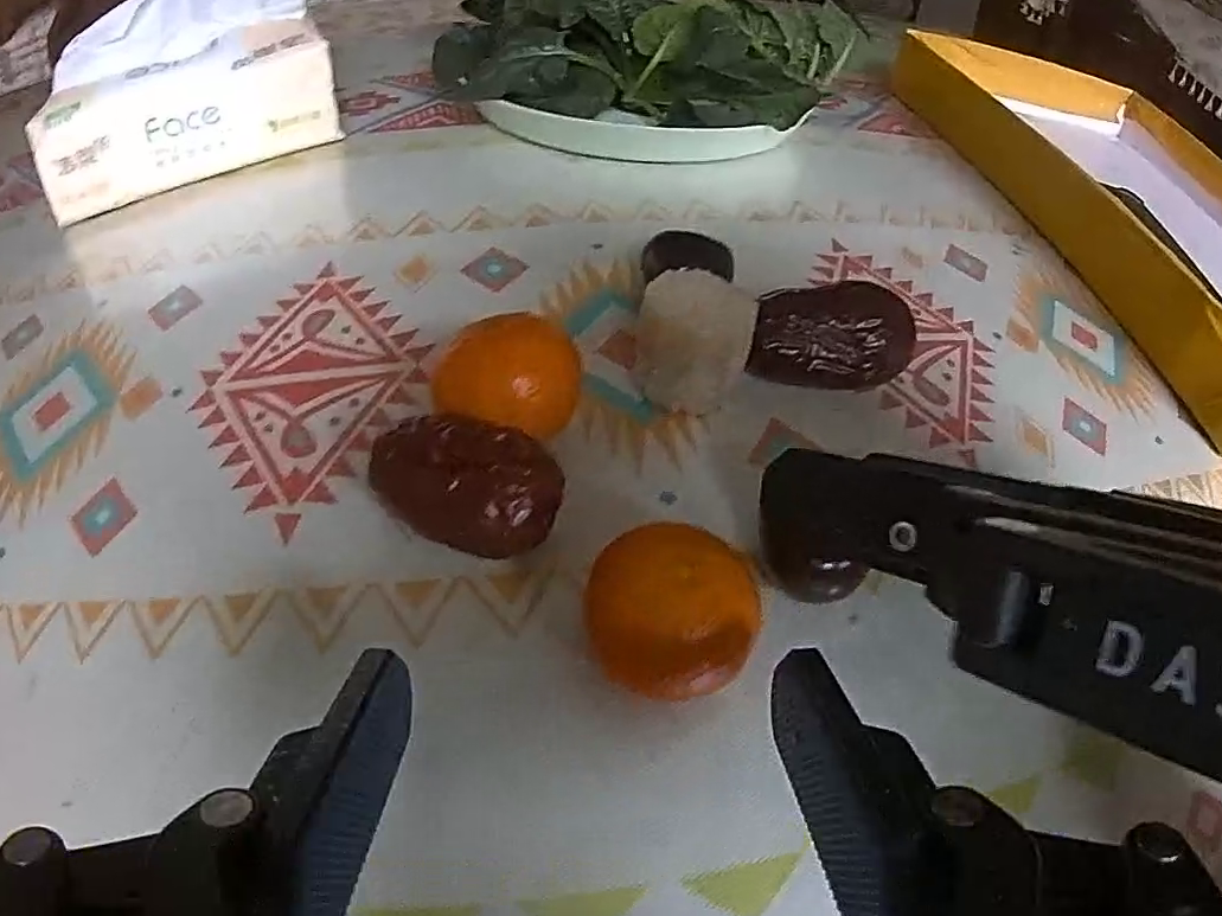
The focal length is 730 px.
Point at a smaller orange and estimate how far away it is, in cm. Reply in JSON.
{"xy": [512, 371], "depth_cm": 16.2}
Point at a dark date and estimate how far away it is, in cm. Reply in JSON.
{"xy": [479, 488], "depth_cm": 14.8}
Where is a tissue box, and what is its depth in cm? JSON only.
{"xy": [130, 135], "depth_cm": 23.7}
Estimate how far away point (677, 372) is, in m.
0.18
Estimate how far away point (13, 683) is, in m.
0.13
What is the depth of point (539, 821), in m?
0.13
